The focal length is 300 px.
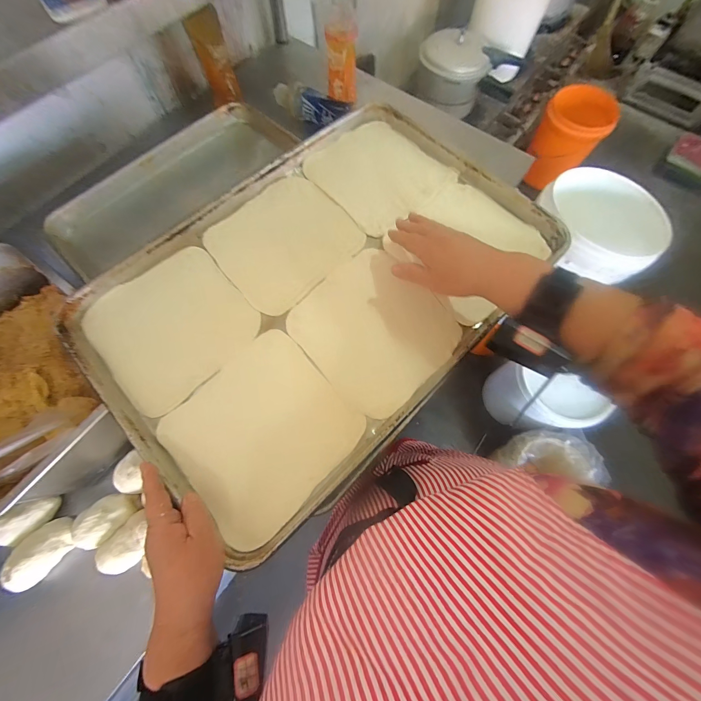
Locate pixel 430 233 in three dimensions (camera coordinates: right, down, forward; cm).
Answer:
(9.5, -13.8, 35.9)

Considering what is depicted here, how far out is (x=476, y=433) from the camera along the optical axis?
4.144ft

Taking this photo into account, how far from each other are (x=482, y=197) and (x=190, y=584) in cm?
58.9

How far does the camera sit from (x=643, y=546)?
0.533 feet

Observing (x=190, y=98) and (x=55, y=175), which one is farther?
(x=190, y=98)

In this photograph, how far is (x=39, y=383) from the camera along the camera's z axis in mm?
415

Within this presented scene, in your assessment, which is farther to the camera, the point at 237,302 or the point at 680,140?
the point at 680,140

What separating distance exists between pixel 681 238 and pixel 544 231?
89.28 inches

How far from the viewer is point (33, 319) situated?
0.49 metres

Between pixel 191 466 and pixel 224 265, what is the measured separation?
0.27m

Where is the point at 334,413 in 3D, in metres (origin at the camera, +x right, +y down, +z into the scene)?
(-0.020, 0.076, 0.367)

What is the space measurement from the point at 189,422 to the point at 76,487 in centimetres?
24.6

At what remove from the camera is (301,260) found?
43.9 centimetres

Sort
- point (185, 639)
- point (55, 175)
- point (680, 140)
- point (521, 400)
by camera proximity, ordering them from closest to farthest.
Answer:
point (185, 639) < point (55, 175) < point (521, 400) < point (680, 140)

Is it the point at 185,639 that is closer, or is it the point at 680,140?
the point at 185,639

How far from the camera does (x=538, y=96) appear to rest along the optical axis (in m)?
1.52

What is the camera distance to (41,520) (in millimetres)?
442

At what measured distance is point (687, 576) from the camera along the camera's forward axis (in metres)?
0.14

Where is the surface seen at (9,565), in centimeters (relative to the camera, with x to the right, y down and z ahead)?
(-46.2, 29.1, 41.2)

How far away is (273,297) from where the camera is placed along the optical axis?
0.42 metres

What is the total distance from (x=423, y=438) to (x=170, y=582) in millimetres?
1108

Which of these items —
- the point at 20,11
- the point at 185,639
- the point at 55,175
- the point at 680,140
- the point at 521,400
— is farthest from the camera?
the point at 680,140

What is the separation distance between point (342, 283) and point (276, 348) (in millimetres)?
128
